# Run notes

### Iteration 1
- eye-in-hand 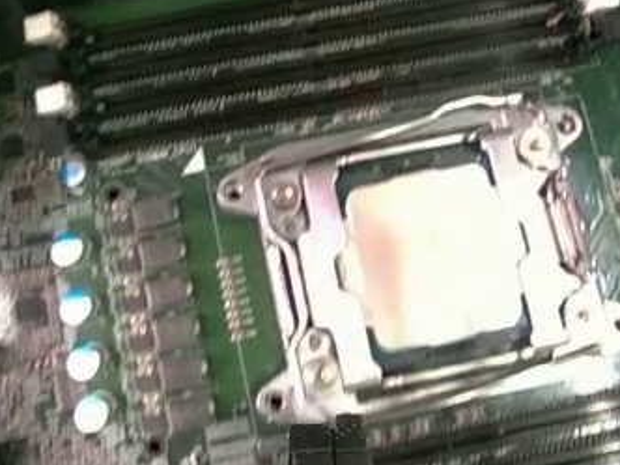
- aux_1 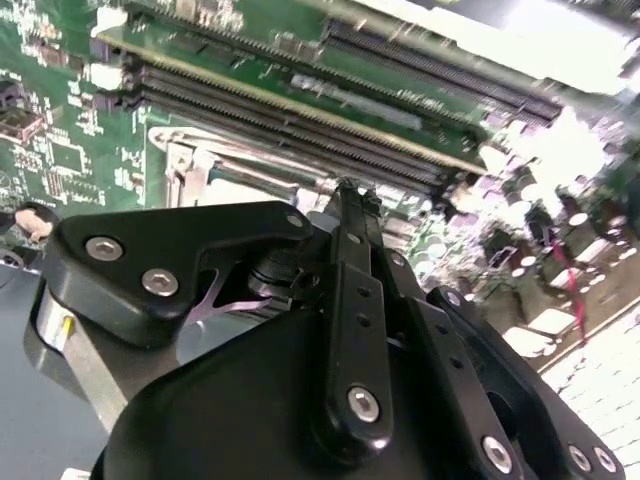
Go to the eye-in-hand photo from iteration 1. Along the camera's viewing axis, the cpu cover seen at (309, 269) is 0.194 m out.
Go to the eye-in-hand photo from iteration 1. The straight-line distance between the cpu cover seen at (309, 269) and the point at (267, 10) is 0.073 m.

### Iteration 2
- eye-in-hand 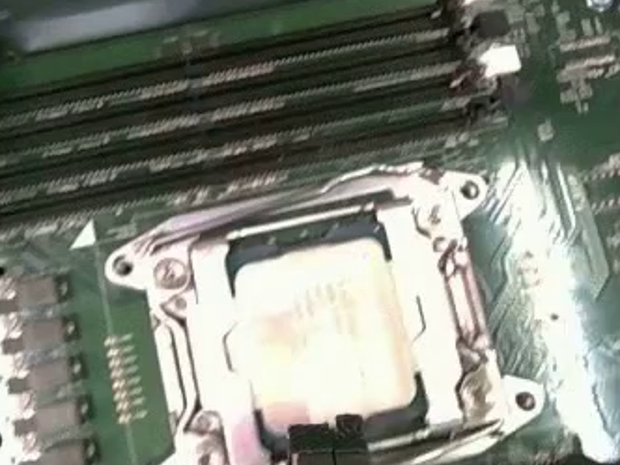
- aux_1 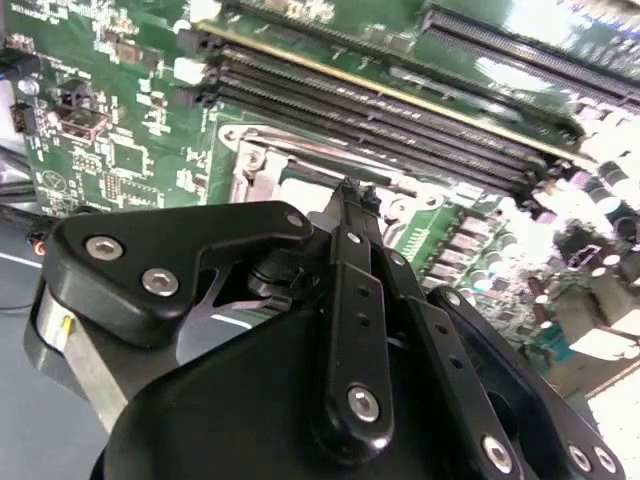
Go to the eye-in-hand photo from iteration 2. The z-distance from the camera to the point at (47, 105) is 0.195 m.
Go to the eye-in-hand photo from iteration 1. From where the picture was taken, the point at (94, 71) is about 0.198 m away.
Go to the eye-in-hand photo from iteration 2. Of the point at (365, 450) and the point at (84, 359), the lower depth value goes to the point at (365, 450).
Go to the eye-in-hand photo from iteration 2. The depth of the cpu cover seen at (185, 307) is 0.192 m.
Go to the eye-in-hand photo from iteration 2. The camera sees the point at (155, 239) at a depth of 0.193 m.
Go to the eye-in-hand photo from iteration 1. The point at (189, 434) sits 0.193 m from the camera.
